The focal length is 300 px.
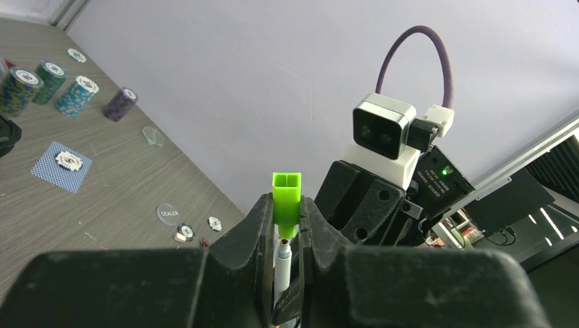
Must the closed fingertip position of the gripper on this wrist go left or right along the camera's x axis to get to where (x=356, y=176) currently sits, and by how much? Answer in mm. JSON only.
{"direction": "right", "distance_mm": 53}

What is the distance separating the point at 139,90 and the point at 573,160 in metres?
3.874

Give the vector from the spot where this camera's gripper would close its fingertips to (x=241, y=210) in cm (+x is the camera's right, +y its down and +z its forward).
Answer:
(-13.4, 10.8, 69.0)

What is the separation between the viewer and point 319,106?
29.45 inches

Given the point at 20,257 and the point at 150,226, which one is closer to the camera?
the point at 20,257

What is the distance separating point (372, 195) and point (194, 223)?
0.492 metres

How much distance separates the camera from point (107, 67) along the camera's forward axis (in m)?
0.748

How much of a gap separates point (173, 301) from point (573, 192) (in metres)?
4.206

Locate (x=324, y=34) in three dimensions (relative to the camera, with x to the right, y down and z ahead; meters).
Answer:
(0.084, -0.313, 0.700)

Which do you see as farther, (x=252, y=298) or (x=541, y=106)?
(x=541, y=106)

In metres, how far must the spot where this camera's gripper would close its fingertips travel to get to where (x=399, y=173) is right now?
0.120

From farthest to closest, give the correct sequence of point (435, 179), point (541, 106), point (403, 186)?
1. point (541, 106)
2. point (435, 179)
3. point (403, 186)

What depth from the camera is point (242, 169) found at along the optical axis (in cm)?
80.6

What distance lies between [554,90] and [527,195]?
0.326 metres

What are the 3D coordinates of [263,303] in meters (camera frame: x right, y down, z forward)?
(-0.008, 0.041, 0.087)

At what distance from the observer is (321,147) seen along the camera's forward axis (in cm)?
77.7

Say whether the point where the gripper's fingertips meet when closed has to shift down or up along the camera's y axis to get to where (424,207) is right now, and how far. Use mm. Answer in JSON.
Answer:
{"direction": "down", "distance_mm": 21}

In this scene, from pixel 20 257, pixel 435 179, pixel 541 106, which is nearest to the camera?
pixel 435 179

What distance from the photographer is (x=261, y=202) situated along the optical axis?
128 mm

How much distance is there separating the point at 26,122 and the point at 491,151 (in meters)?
0.981

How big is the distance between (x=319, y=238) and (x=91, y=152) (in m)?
0.567

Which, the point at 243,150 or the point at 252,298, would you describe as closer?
the point at 252,298

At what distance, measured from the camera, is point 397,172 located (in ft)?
0.758

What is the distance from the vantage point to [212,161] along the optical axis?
2.635ft

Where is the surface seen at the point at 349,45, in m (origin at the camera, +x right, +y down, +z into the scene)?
(0.145, -0.288, 0.703)

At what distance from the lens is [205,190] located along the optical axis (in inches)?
29.16

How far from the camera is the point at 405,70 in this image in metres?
0.713
